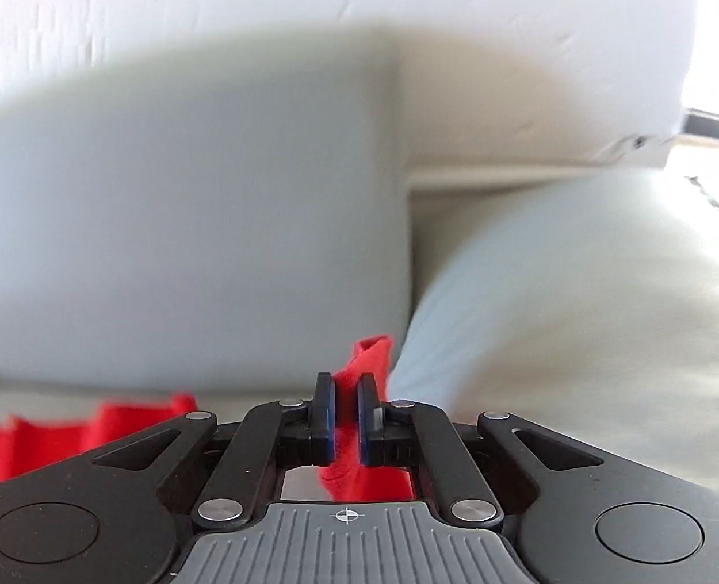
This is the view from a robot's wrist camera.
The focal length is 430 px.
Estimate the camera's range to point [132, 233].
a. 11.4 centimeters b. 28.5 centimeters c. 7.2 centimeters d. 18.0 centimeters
b
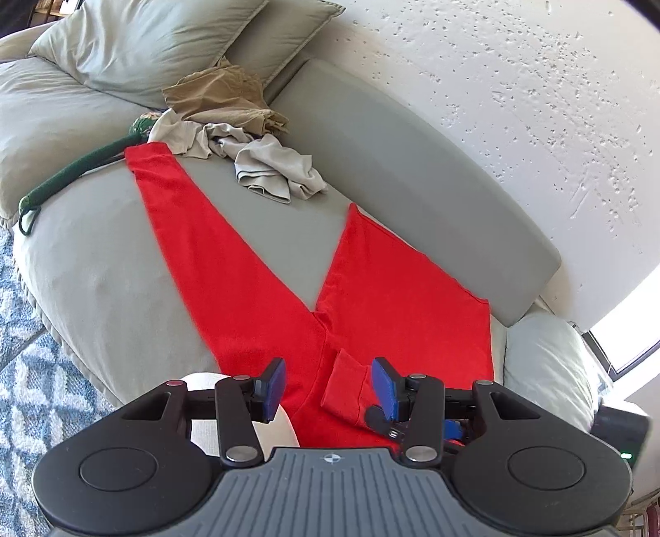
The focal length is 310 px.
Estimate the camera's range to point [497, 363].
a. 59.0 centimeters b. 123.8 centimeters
a
